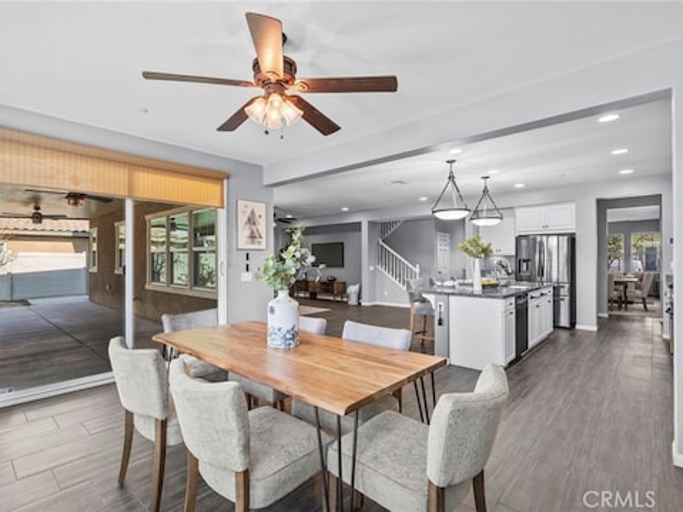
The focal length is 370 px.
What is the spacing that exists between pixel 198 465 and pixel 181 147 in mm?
3632

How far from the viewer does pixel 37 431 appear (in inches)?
98.4

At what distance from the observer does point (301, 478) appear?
5.01 feet

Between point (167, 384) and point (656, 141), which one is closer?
point (167, 384)

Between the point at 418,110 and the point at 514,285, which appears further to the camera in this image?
the point at 514,285

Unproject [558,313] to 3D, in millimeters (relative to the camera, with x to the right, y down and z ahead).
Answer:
(3907, 1038, 7046)

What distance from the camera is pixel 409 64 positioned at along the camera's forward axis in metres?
2.58

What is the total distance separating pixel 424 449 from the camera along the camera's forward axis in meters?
1.54

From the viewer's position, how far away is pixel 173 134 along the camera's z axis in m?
3.77

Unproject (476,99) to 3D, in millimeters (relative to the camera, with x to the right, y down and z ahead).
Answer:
(1098, -1293, 3124)

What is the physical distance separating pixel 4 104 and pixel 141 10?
6.79 feet

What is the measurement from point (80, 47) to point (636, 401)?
5079 millimetres

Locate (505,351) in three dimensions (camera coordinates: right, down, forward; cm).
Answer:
(183, 108, 433)

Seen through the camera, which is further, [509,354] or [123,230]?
[509,354]

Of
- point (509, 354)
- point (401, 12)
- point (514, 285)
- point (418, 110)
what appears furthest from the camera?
point (514, 285)

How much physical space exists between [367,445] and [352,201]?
726cm

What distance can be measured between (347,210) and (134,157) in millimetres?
6808

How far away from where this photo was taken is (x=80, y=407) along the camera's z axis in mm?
2946

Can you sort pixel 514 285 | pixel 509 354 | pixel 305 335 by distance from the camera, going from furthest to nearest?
pixel 514 285, pixel 509 354, pixel 305 335

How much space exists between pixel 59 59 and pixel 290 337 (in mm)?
2392

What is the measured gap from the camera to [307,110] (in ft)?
7.25

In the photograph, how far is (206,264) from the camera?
475 centimetres

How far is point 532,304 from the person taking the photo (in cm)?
536
